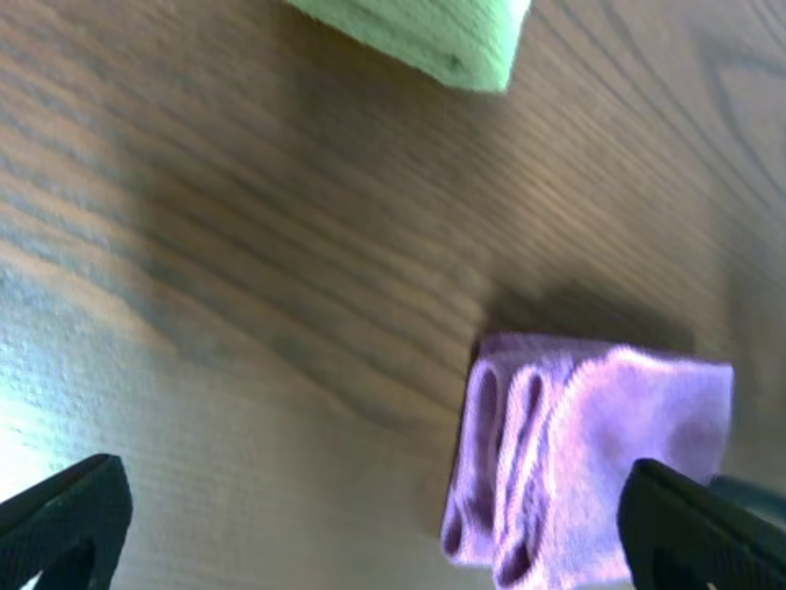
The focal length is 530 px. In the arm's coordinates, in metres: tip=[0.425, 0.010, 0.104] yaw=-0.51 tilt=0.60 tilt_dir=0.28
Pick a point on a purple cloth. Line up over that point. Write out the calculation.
Purple cloth: pixel (582, 407)
Spot straight below the gripper: (233, 372)
Gap right in the picture ~ 0.125 m
Gap up in the picture ~ -0.015 m
Picture right, in the arm's axes = (cos(yaw), sin(yaw)) = (cos(-0.51), sin(-0.51)) = (0.873, -0.488)
Picture up, in the arm's axes = (-sin(yaw), cos(yaw)) = (0.488, 0.873)
Move = gap right * picture right + gap up * picture up = 0.125 * (0.873, -0.488) + (-0.015) * (0.488, 0.873) = (0.102, -0.074) m
Goal = tip + move = (0.425, 0.010) + (0.102, -0.074) = (0.527, -0.064) m
Length of the move = sqrt(0.102**2 + (-0.074)**2) = 0.126 m
Lined up before the move (within 0.02 m)? 0.126 >= 0.02, so no
